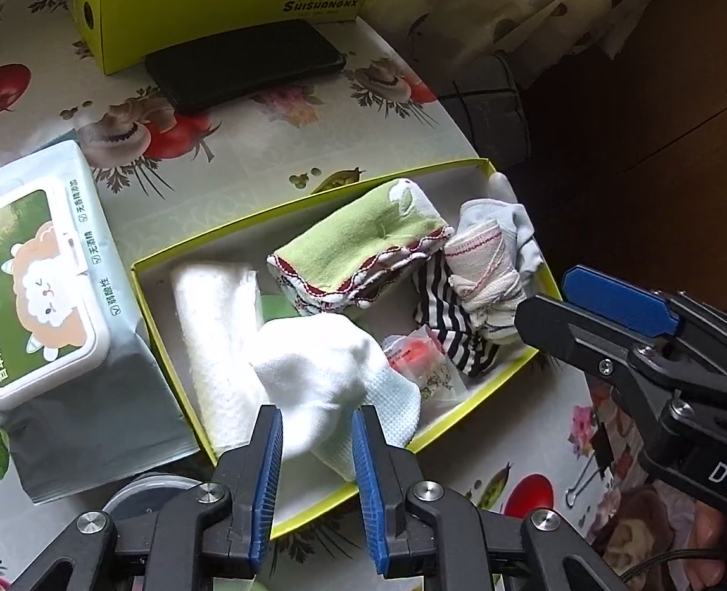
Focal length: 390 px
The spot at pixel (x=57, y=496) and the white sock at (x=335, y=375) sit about 14.8 cm from each other.
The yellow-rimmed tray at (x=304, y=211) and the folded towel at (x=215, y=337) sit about 9.1 cm from each other.
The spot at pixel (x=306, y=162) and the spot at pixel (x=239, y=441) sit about 19.4 cm from each other.
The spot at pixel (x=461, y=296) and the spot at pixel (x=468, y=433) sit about 10.0 cm from each other.
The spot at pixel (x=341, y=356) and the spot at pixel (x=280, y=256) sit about 6.9 cm from each other.
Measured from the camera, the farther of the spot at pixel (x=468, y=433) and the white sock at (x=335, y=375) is the spot at pixel (x=468, y=433).
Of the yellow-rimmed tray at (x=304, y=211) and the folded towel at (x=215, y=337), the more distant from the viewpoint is the yellow-rimmed tray.
